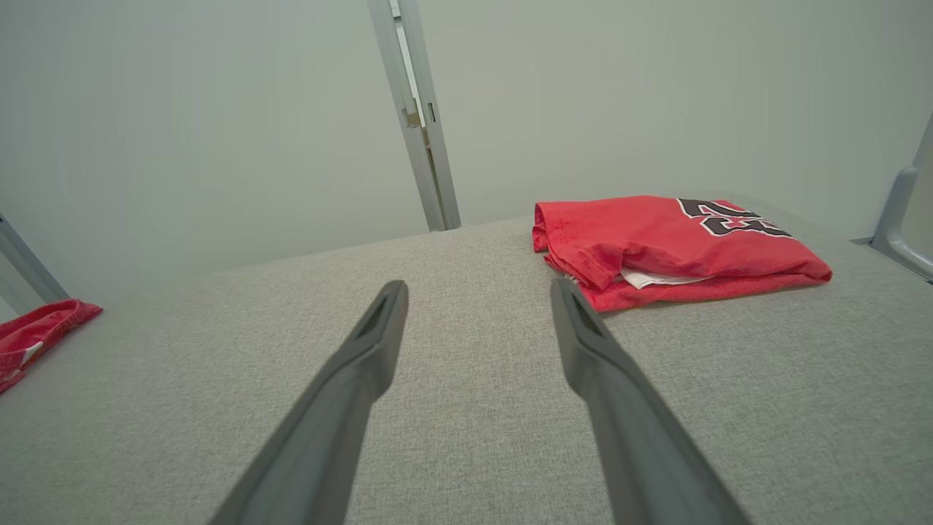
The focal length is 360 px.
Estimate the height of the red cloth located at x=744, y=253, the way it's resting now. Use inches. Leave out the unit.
1.9
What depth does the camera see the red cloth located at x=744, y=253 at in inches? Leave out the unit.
11.2
